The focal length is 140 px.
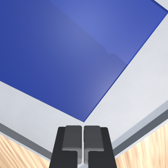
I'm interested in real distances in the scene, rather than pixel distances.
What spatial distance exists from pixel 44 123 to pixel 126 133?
0.235 feet

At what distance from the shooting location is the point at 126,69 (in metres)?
0.097

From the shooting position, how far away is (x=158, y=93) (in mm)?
104

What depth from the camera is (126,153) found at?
135mm

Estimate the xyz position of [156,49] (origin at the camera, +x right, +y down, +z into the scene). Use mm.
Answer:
(47, -22, 91)

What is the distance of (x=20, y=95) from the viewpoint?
106 millimetres

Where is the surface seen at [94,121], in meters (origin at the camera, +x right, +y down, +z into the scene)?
(0.009, 0.032, 0.116)

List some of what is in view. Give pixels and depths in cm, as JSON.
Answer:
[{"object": "block", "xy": [63, 46], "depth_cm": 4.4}]

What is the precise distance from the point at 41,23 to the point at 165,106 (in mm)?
108

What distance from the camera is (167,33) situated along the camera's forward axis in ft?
0.285

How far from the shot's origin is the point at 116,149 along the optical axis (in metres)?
0.126

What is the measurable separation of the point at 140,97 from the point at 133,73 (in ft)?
0.069

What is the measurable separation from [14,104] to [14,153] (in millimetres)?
63

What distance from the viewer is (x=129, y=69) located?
0.317 feet

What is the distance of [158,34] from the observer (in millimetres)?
87
